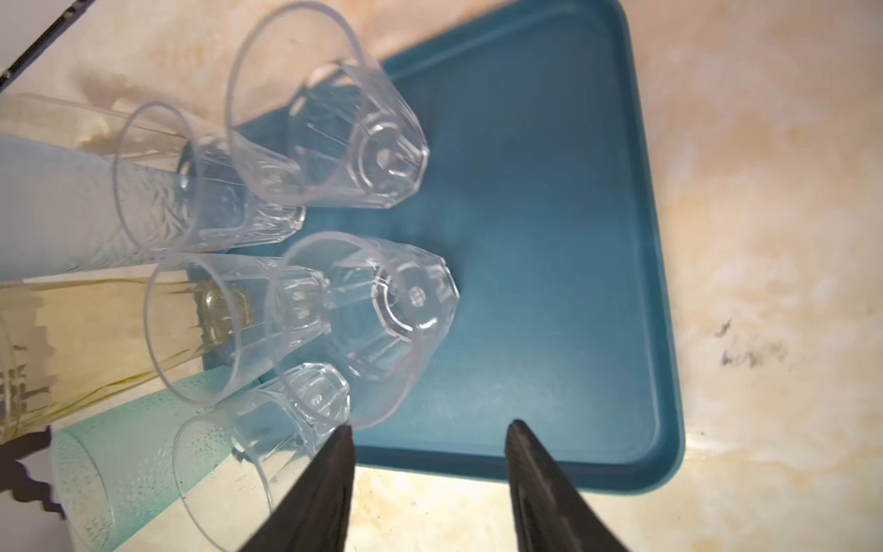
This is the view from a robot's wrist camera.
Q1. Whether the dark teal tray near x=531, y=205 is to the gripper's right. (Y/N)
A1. Y

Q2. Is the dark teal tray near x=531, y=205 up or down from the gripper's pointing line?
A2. up

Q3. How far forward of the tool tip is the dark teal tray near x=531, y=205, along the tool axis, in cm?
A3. 12.8 cm

